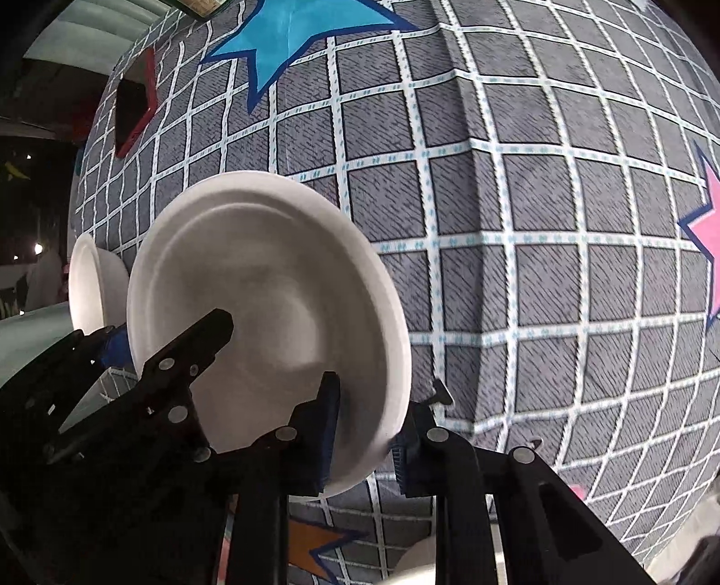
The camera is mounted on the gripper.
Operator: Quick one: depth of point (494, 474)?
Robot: 5.6 centimetres, roughly.
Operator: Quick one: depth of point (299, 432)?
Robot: 7.2 centimetres, roughly.
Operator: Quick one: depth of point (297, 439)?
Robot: 6.8 centimetres, roughly.
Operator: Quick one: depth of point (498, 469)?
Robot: 5.7 centimetres, roughly.
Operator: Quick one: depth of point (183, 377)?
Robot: 8.4 centimetres, roughly.
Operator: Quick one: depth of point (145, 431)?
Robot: 5.8 centimetres, roughly.
